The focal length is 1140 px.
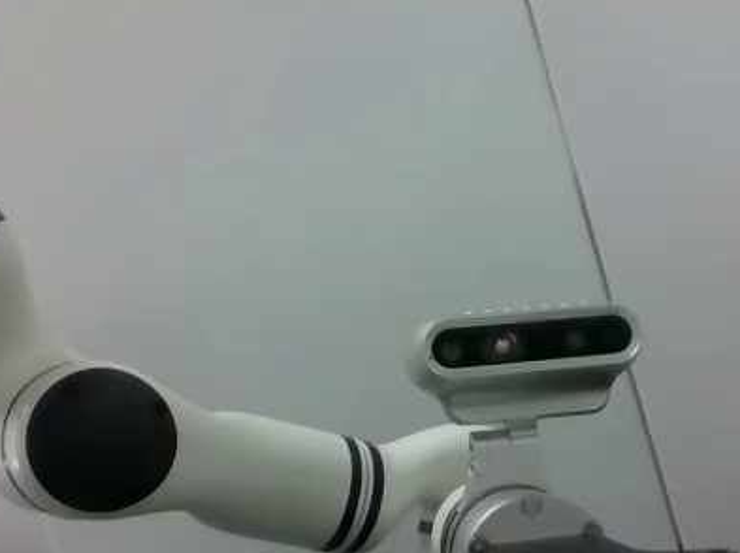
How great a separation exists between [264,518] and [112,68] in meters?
0.404

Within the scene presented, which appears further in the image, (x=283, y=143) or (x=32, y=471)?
(x=283, y=143)

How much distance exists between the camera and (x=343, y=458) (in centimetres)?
50.6

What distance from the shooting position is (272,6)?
78.0 centimetres

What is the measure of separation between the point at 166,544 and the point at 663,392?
0.340 metres

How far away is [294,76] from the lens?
30.54 inches

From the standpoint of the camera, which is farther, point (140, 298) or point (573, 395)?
point (140, 298)

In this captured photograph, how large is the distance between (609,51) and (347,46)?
0.174 m

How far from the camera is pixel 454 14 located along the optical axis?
0.773 metres

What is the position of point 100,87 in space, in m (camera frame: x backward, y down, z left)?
(-0.785, -0.125, 0.178)

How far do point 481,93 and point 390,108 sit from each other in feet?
0.200

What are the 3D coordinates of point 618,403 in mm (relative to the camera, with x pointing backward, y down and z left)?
(-737, 83, -163)

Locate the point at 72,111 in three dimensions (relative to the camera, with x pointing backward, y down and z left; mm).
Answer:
(-785, -109, 197)

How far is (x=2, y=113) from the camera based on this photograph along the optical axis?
2.588ft

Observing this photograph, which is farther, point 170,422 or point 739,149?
point 739,149

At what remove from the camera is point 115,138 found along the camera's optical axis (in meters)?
0.781

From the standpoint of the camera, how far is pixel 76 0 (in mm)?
789

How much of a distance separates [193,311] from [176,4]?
204mm

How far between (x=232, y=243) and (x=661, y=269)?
285mm

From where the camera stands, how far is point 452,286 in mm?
753

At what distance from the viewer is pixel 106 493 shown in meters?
0.446
